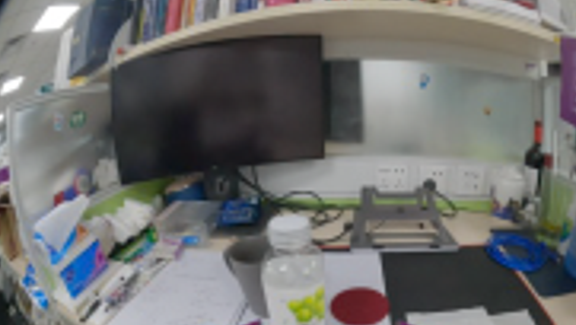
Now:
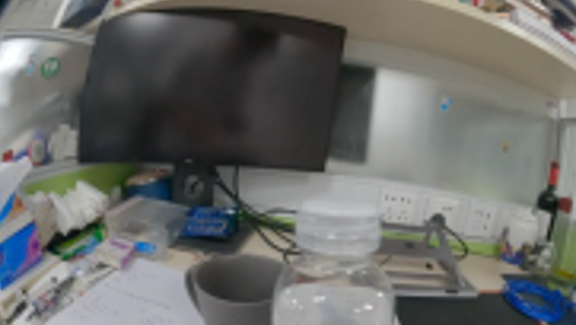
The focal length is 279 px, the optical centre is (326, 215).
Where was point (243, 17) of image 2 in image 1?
[233, 44]
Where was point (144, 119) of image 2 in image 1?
[171, 141]
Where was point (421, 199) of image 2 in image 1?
[412, 168]
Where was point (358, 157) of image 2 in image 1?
[355, 138]
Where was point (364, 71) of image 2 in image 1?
[348, 64]
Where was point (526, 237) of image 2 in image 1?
[512, 194]
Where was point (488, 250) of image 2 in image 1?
[481, 206]
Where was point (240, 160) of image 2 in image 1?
[255, 160]
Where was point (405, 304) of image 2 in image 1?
[392, 258]
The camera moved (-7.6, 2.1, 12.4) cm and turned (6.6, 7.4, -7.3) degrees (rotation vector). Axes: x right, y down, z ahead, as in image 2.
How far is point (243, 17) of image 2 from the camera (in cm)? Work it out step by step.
In image 1: (233, 44)
Lens distortion: too large to triangulate
Depth: about 42.0 cm
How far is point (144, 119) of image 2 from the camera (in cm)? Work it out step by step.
In image 1: (171, 141)
Lens distortion: too large to triangulate
Depth: about 43.1 cm
